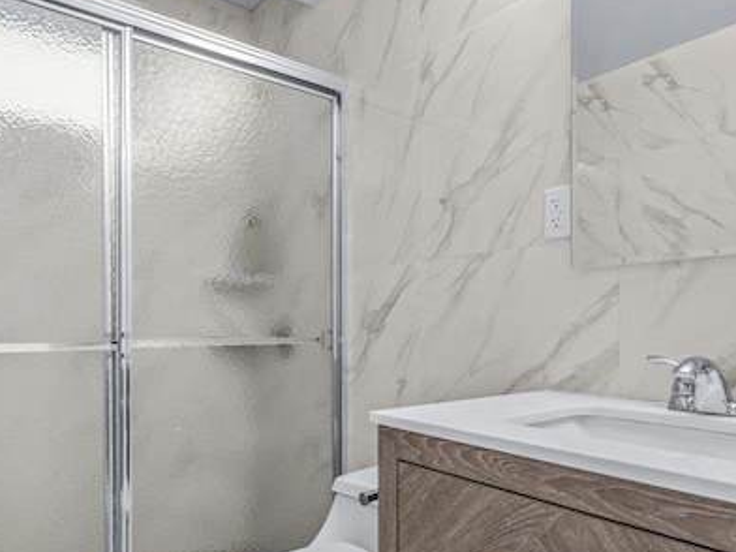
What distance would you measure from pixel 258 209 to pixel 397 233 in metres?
0.48

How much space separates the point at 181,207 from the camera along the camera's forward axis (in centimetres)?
183

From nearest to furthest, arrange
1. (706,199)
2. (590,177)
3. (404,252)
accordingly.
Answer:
1. (706,199)
2. (590,177)
3. (404,252)

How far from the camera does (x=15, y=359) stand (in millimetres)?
1512

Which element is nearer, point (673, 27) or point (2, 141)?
point (673, 27)

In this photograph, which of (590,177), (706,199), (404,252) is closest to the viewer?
(706,199)

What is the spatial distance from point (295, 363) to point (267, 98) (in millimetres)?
921

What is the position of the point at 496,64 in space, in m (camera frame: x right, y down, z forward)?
(0.35, -0.57, 1.65)

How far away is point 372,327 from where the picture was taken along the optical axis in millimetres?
2052

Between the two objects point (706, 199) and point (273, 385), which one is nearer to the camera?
point (706, 199)

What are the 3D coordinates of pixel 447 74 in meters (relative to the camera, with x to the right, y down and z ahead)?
(0.24, -0.59, 1.80)

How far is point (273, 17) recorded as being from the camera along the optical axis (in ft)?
8.87

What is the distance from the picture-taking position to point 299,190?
2128 millimetres

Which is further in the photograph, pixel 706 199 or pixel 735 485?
pixel 706 199

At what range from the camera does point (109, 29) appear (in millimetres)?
1754

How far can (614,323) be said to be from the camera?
1.29 m

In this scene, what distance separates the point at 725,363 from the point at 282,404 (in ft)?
4.51

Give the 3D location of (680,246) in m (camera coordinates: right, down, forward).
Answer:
(0.65, -0.06, 1.20)

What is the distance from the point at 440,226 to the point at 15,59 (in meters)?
1.21

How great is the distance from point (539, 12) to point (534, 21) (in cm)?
2

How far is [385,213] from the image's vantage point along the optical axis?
2.02m

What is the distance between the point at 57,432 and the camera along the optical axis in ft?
5.10

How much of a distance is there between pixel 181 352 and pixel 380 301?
0.68 meters
